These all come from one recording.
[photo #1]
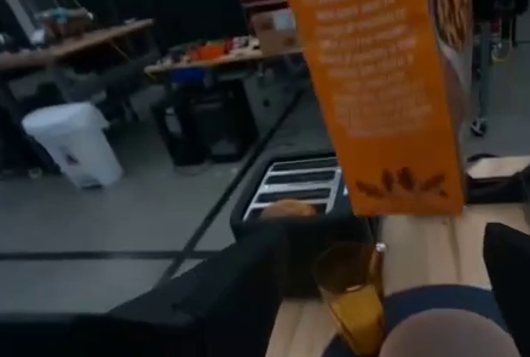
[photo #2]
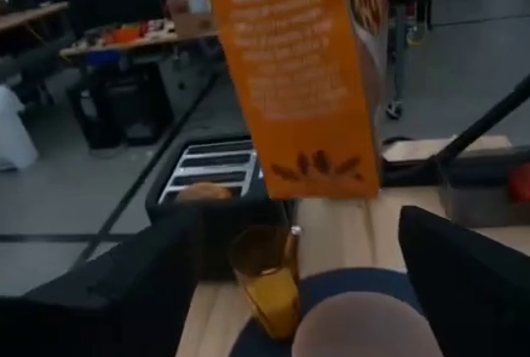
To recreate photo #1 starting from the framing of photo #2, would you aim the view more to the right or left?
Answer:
left
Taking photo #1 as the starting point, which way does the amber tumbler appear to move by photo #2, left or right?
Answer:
left
